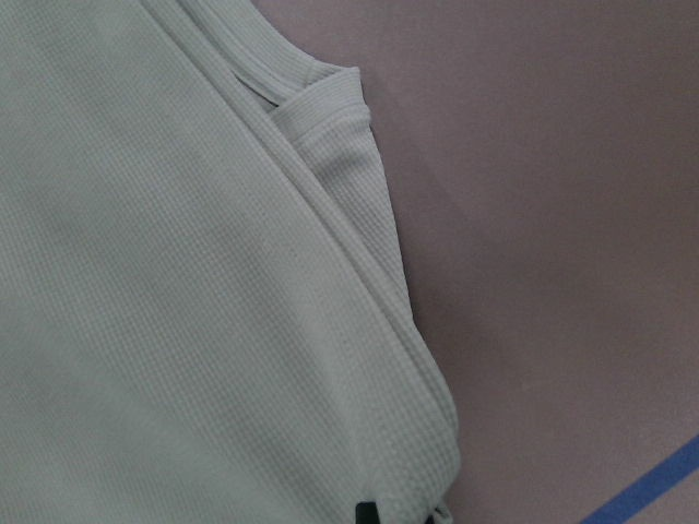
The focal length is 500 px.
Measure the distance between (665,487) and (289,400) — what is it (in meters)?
0.150

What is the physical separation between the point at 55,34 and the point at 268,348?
0.163m

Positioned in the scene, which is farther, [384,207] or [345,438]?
[384,207]

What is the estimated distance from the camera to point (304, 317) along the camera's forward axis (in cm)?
17.6

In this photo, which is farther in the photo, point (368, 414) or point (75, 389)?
point (75, 389)

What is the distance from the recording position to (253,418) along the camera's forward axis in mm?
175

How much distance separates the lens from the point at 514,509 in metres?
0.198

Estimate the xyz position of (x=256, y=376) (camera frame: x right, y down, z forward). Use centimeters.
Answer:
(-3.4, 4.1, 18.1)

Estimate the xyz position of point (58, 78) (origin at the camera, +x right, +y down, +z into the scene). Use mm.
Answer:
(-122, -76, 210)

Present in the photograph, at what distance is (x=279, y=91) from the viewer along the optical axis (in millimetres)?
209

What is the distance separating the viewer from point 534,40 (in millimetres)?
205

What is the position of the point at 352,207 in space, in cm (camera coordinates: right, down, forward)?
(0.1, -2.1, 20.2)

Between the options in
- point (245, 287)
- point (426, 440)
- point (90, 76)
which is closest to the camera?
point (426, 440)

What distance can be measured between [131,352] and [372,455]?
0.100m

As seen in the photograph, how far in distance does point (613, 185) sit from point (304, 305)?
0.432ft

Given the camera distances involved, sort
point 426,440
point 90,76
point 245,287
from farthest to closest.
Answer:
point 90,76
point 245,287
point 426,440

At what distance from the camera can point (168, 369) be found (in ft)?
0.609

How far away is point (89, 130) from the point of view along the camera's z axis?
206 mm

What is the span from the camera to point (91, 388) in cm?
19.2

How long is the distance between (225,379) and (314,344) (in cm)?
3.7

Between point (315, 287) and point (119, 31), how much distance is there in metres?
0.140

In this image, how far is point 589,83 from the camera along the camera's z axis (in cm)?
20.4
